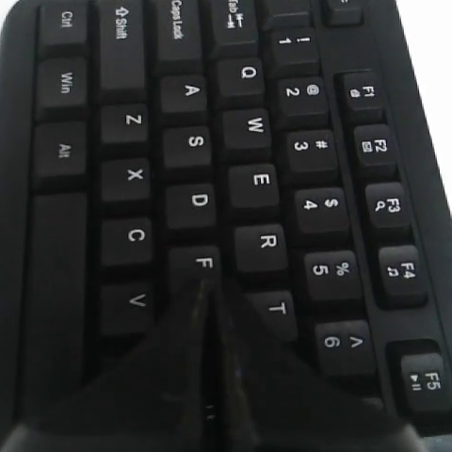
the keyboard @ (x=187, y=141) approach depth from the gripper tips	4.1cm
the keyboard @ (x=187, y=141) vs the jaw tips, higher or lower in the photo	higher
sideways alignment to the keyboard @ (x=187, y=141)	0.6cm left
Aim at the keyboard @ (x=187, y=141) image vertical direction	up
